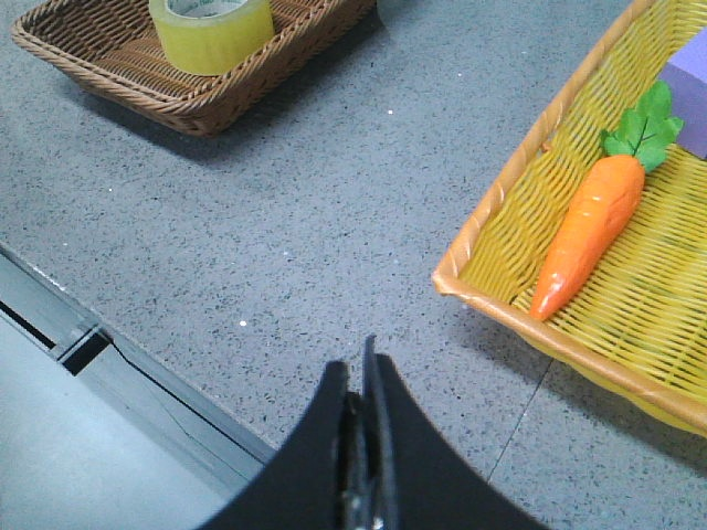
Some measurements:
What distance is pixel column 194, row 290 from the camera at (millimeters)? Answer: 379 millimeters
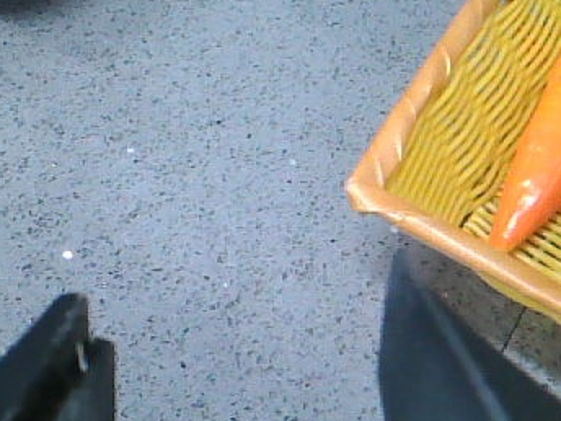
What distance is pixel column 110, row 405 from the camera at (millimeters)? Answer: 108 millimeters
